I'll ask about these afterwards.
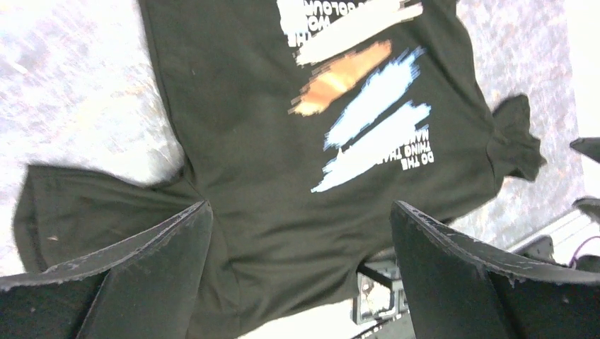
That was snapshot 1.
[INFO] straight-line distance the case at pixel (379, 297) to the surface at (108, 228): 324 mm
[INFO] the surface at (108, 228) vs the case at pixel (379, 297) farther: the case at pixel (379, 297)
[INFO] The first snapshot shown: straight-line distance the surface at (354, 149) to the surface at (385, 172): 58 mm
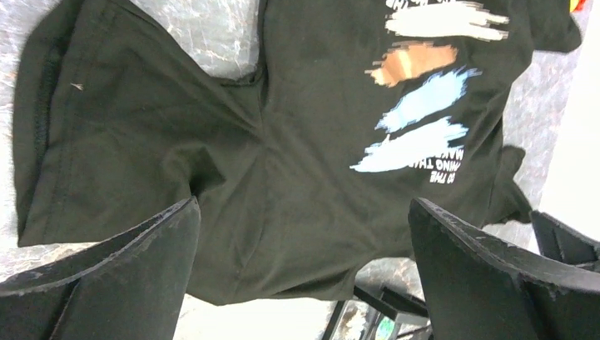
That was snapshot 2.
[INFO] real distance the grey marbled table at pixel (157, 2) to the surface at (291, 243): 225 mm
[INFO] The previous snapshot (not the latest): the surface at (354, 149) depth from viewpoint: 389 mm
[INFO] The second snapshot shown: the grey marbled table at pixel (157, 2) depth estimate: 232 mm
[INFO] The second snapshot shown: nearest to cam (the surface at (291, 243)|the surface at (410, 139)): the surface at (291, 243)
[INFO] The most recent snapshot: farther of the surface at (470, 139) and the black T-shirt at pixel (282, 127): the surface at (470, 139)
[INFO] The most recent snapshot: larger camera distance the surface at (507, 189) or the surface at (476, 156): the surface at (507, 189)
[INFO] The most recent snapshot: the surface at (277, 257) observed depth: 330 mm
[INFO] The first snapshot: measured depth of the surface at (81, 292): 61 mm
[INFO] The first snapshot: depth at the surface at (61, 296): 56 mm
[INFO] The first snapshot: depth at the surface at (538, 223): 579 mm
